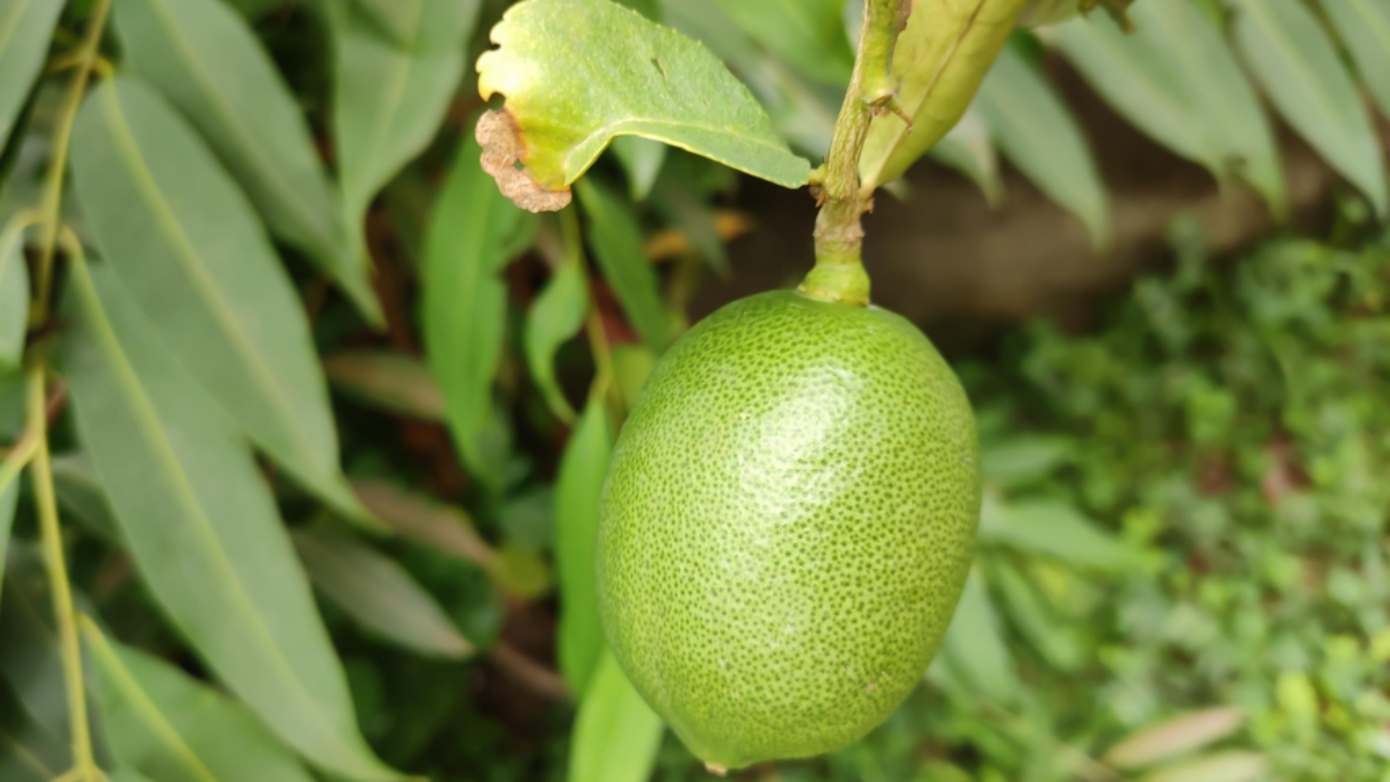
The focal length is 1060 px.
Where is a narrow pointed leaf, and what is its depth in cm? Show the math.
Location: (207, 278)
Edge pixels: (94, 91), (364, 520)
Size in the image = sqrt((364 - 94)^2 + (520 - 91)^2) = 507 px
True size ≈ 9.9 cm
Distance = focal length * true size / size in the image = 1060 * 9.9 / 507 = 20.7 cm
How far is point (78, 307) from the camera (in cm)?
20.9
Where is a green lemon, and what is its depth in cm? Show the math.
Location: (786, 524)
Edge pixels: (728, 767), (844, 303)
Size in the image = sqrt((844 - 728)^2 + (767 - 303)^2) = 478 px
True size ≈ 6.5 cm
Distance = focal length * true size / size in the image = 1060 * 6.5 / 478 = 14.4 cm
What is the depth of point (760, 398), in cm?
14.5
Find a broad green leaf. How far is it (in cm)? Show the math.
Location: (204, 526)
Edge pixels: (69, 276), (349, 777)
Size in the image = sqrt((349 - 69)^2 + (777 - 276)^2) = 574 px
True size ≈ 11.2 cm
Distance = focal length * true size / size in the image = 1060 * 11.2 / 574 = 20.7 cm
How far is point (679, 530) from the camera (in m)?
0.144
